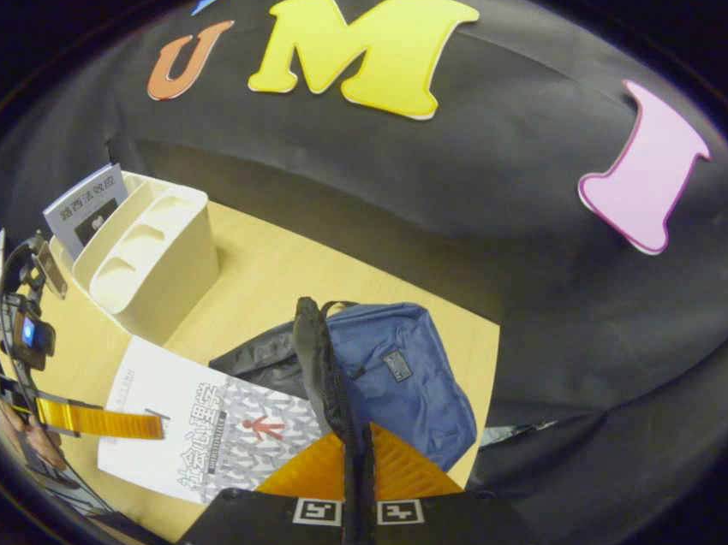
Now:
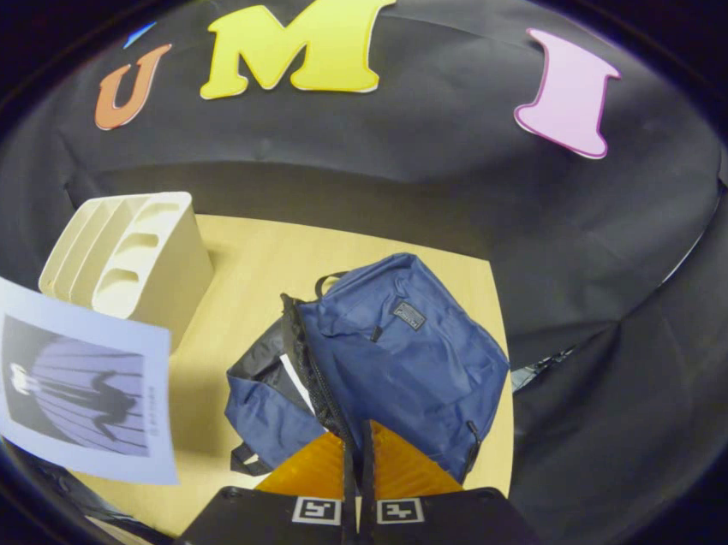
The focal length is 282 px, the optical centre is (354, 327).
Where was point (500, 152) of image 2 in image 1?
[547, 223]
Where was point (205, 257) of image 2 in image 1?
[212, 259]
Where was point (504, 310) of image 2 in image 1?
[498, 377]
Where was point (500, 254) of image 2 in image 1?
[513, 323]
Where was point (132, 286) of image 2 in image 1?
[132, 276]
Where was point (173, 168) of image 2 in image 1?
[206, 155]
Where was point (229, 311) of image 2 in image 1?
[222, 320]
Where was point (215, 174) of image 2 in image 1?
[245, 171]
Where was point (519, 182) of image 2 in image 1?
[556, 258]
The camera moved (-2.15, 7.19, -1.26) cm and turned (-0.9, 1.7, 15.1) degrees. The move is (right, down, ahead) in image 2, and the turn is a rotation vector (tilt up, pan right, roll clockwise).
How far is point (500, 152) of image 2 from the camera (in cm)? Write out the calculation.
Same point in image 1: (547, 223)
Lens distortion: too large to triangulate
Depth ≈ 29.6 cm
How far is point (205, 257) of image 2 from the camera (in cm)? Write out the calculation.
Same point in image 1: (212, 259)
Lens distortion: too large to triangulate
Depth ≈ 43.2 cm
